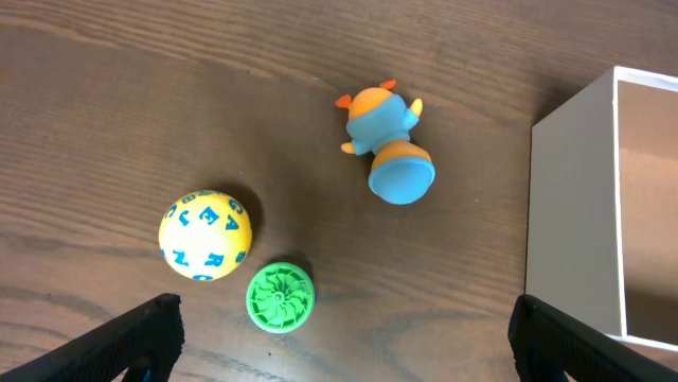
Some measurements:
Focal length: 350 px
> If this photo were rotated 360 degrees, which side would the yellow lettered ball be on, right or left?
Left.
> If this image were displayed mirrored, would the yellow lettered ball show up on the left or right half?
Right.
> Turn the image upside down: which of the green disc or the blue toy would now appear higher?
The green disc.
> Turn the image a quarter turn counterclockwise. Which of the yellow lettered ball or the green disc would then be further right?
The green disc.
